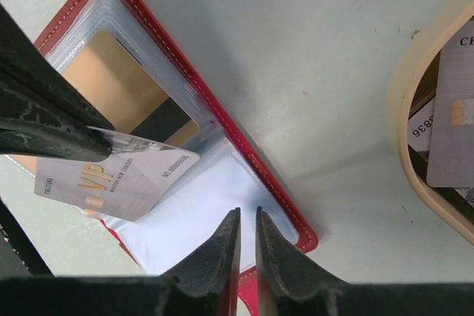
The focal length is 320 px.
[request] In an upside-down mirrored copy of this picture, flipped only top to bottom, which half holds the pale VIP card seen at (116, 186): right or left?
[reply] Left.
[request] Which side of the frame, left or right, holds the card holder seen at (103, 33)?
[reply] Left.
[request] Which half of the picture (left or right) would you mask so that the part of the beige tray seen at (412, 85) disappears?
[reply] Right.
[request] After the wrist spins the camera 180 degrees about its viewing axis, where does the card holder seen at (103, 33) appear, left or right?
[reply] Right.
